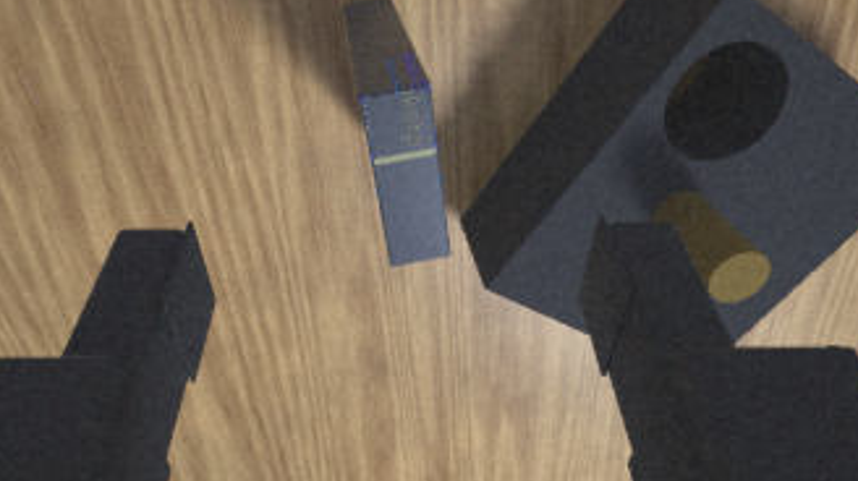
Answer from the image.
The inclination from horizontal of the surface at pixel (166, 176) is 0 deg.
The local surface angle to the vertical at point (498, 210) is 0 deg.
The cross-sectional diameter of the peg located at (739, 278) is 2 centimeters.
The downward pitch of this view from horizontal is 55 deg.
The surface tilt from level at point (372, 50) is 90 deg.
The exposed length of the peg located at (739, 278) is 4 centimeters.
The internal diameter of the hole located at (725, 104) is 4 centimeters.
